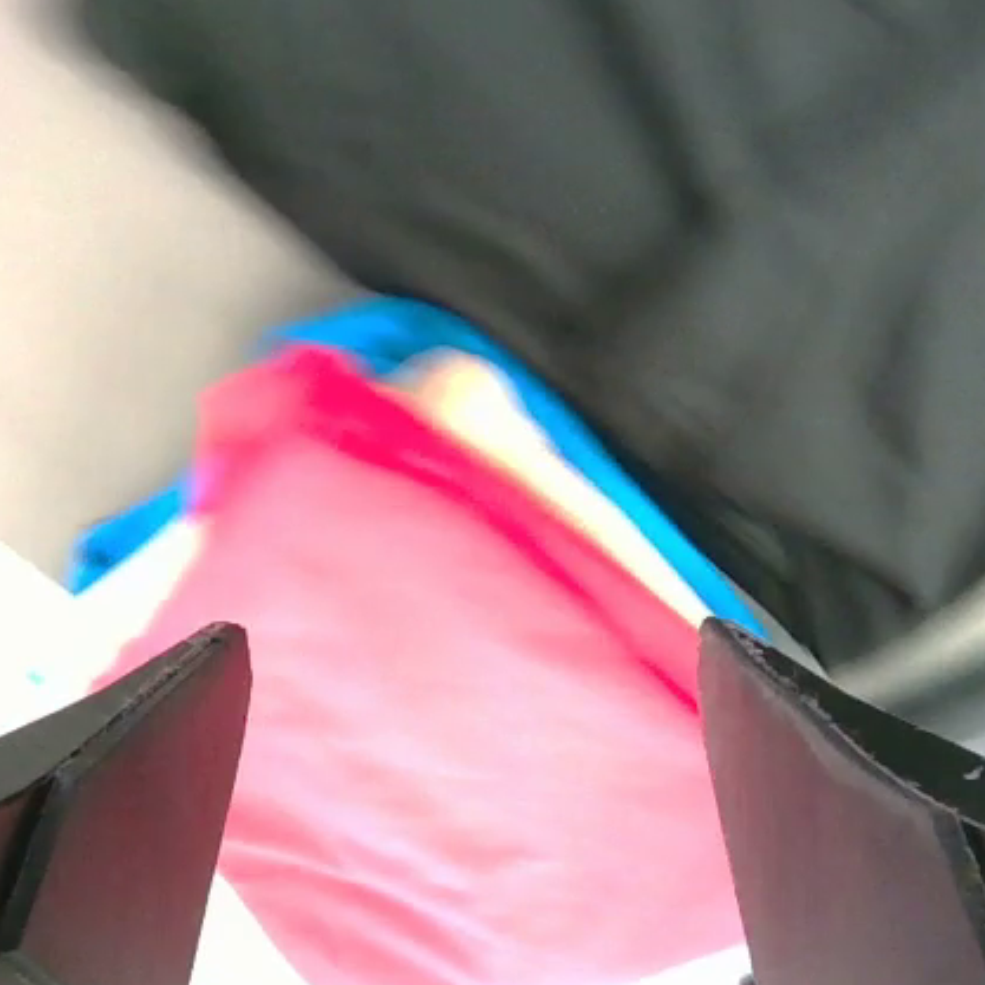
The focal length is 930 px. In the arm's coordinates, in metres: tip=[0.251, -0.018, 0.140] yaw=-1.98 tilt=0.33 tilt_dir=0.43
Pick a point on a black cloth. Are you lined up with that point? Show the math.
Black cloth: at (842, 227)
Spot straight below the gripper: (593, 313)
Offset right in the image ~ 0.058 m
Offset up in the image ~ 0.030 m
Image right, in the arm's axes = (cos(yaw), sin(yaw)) = (cos(-1.98), sin(-1.98)) = (-0.398, -0.917)
Image up, in the arm's axes = (-sin(yaw), cos(yaw)) = (0.917, -0.398)
Move = offset right * image right + offset up * image up = 0.058 * (-0.398, -0.917) + 0.030 * (0.917, -0.398) = (0.004, -0.065) m
Target = tip + move = (0.251, -0.018) + (0.004, -0.065) = (0.255, -0.083) m
Length of the move = sqrt(0.004**2 + (-0.065)**2) = 0.065 m
Lined up (within 0.02 m)? 0.065 >= 0.02, so no
